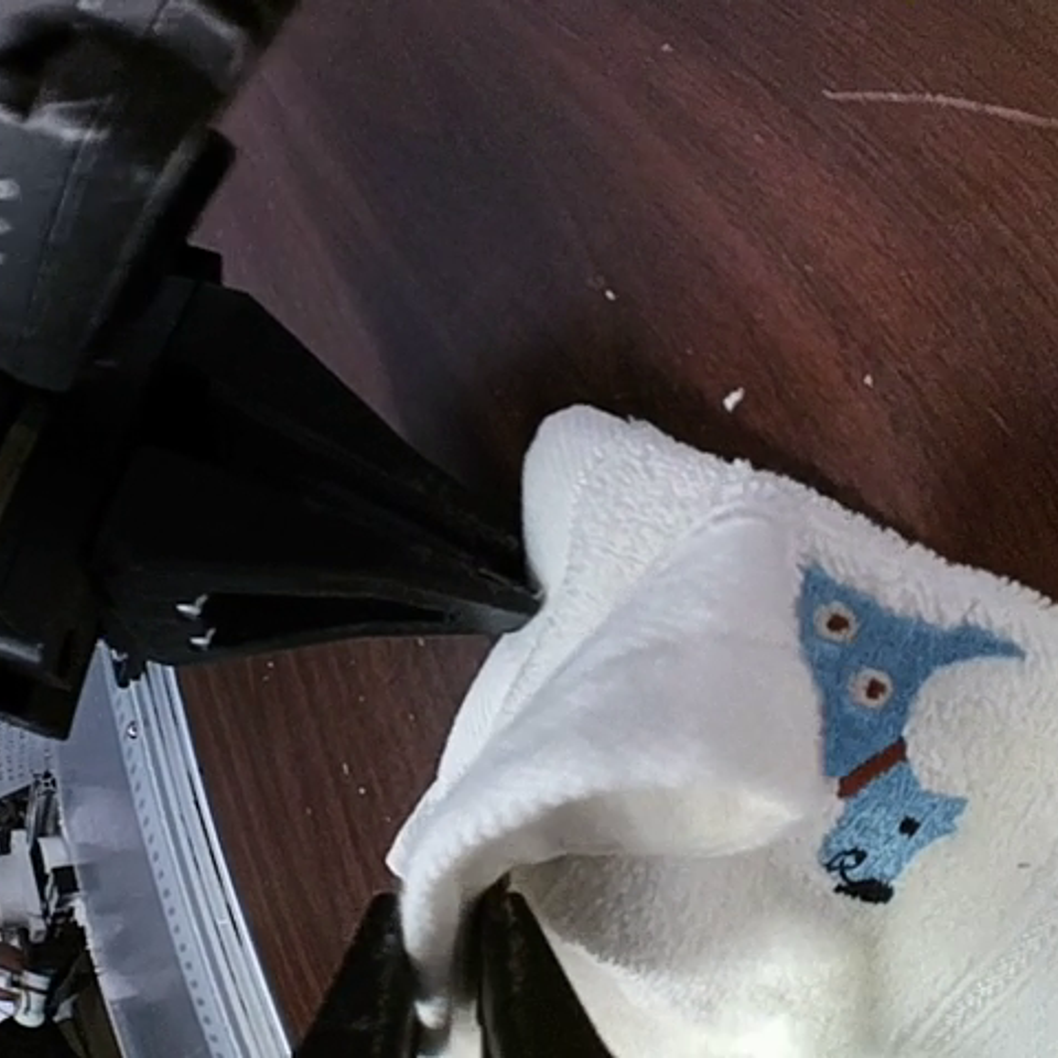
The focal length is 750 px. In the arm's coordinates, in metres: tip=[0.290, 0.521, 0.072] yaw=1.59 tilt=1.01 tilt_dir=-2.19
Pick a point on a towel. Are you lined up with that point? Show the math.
Towel: at (790, 765)
Where the gripper would land, going straight down: (667, 841)
Error right in the image ≈ 0.032 m
Error up in the image ≈ 0.021 m
Image right, in the arm's axes = (cos(yaw), sin(yaw)) = (cos(1.59), sin(1.59)) = (-0.019, 1.000)
Image up, in the arm's axes = (-sin(yaw), cos(yaw)) = (-1.000, -0.019)
Move = error right × image right + error up × image up = 0.032 × (-0.019, 1.000) + 0.021 × (-1.000, -0.019) = (-0.022, 0.032) m
Target = tip + move = (0.290, 0.521) + (-0.022, 0.032) = (0.268, 0.553) m
Distance to move = √((-0.022)² + 0.032²) = 0.039 m
Lined up (within 0.02 m)? 0.039 ≥ 0.02, so no
